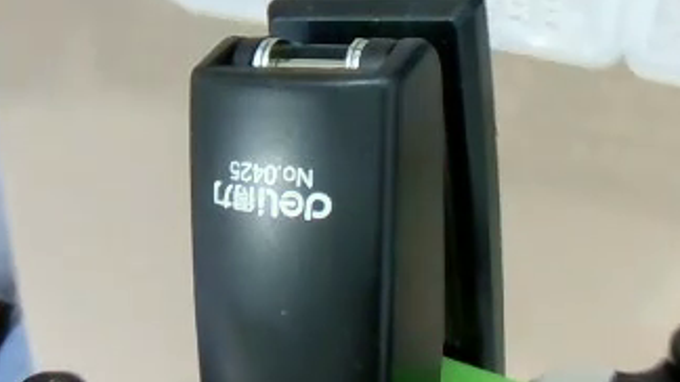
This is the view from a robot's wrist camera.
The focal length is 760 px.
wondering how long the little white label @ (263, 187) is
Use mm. About 14 mm
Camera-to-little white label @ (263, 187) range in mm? About 90 mm
